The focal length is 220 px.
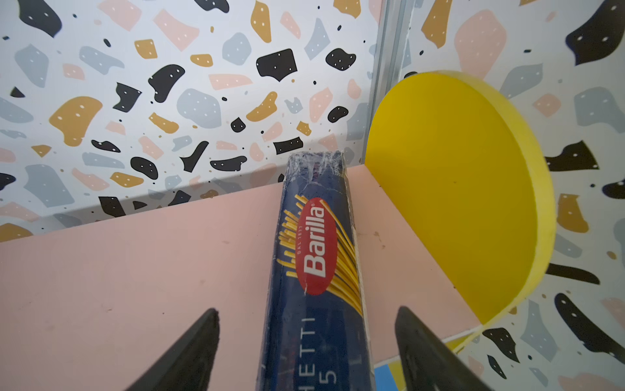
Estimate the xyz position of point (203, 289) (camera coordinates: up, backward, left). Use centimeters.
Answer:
(-7.7, -19.0, 9.0)

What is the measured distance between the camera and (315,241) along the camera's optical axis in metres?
0.162

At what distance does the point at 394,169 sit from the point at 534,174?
0.124 meters

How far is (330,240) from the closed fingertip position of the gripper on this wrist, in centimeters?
7.4

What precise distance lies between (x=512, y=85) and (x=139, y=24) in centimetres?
41.2

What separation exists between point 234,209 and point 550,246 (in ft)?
0.846

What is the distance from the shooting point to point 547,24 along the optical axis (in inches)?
7.49

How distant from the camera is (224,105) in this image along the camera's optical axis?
32.9cm

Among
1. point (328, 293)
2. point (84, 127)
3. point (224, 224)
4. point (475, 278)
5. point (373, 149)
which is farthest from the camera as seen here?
point (84, 127)

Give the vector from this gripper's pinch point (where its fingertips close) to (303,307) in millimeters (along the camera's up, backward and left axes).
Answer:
(-13, -37, 1)

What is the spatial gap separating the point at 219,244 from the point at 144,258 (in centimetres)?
7.2

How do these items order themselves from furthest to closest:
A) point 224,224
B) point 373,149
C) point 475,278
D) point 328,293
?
1. point 373,149
2. point 224,224
3. point 475,278
4. point 328,293

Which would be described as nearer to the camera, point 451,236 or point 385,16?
point 451,236

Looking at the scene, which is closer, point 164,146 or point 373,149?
point 373,149

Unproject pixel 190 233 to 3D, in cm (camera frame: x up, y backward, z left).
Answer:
(-3.9, -23.3, 12.5)

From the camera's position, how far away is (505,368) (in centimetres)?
29.9

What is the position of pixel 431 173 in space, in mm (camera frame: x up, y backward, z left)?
(16, -181, -102)

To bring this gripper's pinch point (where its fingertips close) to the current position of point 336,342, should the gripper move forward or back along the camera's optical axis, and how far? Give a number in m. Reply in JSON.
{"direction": "forward", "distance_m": 0.024}

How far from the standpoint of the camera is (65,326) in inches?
6.84

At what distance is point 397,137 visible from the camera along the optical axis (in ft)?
0.705

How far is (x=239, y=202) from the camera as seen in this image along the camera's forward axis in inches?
10.33

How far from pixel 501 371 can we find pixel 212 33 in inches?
22.70

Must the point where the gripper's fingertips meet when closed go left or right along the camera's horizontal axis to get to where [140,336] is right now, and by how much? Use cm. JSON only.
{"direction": "left", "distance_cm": 12.7}

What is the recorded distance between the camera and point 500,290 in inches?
5.58

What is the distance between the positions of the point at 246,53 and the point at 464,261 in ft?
1.090

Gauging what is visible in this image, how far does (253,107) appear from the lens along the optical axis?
0.342 metres

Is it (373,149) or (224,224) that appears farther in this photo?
(373,149)
